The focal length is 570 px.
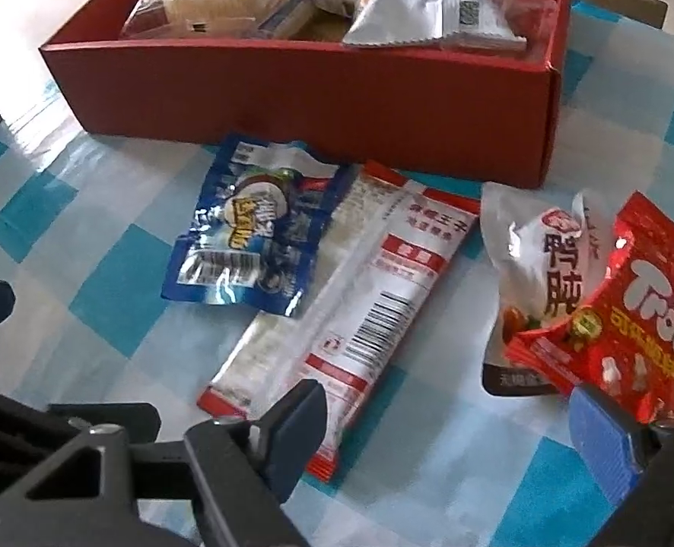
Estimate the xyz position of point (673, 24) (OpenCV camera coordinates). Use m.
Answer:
(0.511, -0.396, 0.710)

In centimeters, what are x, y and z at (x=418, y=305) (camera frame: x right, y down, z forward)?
(3.1, 1.2, 21.6)

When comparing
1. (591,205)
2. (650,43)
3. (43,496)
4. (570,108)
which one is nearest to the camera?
(43,496)

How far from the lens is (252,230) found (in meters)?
0.241

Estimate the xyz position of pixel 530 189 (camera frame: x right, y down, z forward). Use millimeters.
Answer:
(87, -38, 244)

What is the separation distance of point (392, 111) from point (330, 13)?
0.160m

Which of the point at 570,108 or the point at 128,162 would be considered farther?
the point at 128,162

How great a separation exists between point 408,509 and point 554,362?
0.237 ft

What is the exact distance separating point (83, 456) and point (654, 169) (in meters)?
0.260

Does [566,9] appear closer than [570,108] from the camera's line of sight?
Yes

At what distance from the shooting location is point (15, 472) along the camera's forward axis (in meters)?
0.105

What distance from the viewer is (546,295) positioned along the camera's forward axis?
7.97 inches

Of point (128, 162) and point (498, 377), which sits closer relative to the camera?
point (498, 377)

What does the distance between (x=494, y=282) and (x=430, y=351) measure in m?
0.039

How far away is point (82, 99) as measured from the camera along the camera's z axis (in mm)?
306

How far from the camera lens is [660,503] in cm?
6.2

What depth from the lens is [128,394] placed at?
9.12 inches

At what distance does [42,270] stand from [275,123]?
0.494 ft

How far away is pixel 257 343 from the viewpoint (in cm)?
22.2

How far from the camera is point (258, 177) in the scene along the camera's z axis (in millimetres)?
256

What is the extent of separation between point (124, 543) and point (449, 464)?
0.150 meters

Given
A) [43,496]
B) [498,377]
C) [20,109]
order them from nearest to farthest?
[43,496] → [498,377] → [20,109]

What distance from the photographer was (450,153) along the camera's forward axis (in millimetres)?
244
